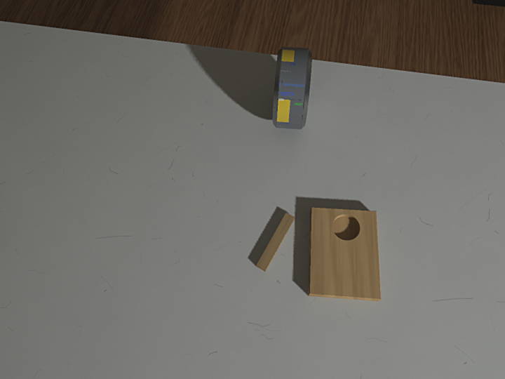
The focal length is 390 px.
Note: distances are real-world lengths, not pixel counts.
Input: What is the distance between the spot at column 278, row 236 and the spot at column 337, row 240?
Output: 5.8 centimetres
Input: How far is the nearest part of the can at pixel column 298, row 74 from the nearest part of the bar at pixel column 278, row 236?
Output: 9.2 centimetres
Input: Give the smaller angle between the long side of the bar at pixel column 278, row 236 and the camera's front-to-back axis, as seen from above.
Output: 34 degrees
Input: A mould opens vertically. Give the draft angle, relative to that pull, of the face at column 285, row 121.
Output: 1 degree
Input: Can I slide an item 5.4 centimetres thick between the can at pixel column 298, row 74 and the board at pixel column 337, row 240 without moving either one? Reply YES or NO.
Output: YES
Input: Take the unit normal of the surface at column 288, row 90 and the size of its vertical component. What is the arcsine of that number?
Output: 50 degrees
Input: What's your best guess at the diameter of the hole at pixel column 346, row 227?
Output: 2.8 centimetres
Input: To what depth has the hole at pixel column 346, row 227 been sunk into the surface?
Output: 0.7 centimetres
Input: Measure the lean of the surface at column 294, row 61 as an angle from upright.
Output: 90 degrees
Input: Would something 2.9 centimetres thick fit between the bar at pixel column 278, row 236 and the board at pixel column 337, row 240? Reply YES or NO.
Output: NO
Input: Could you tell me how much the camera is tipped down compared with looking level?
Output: 66 degrees
